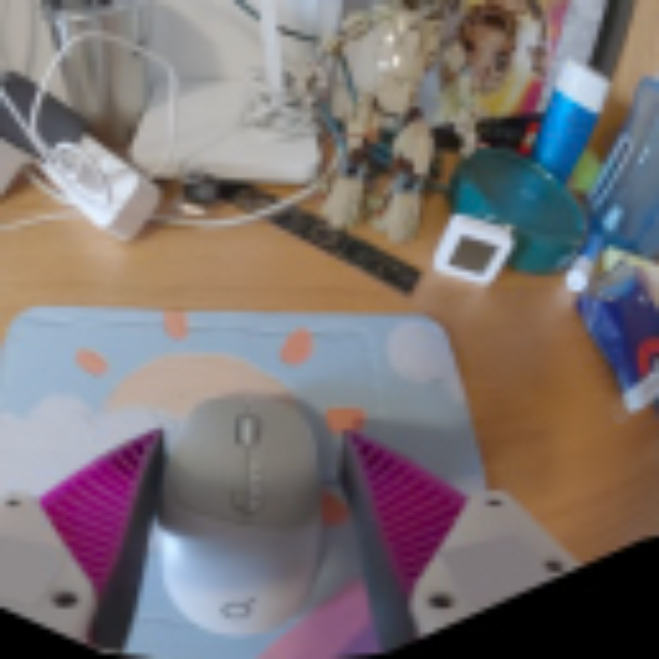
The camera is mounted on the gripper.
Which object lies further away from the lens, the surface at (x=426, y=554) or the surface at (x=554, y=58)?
The surface at (x=554, y=58)
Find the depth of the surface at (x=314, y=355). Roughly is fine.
~0.25 meters
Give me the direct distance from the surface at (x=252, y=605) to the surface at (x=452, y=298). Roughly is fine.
~0.22 meters
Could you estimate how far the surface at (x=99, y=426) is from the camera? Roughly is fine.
~0.20 meters
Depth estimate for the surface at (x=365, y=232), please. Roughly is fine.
~0.31 meters
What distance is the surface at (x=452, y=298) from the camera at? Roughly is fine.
~0.29 meters
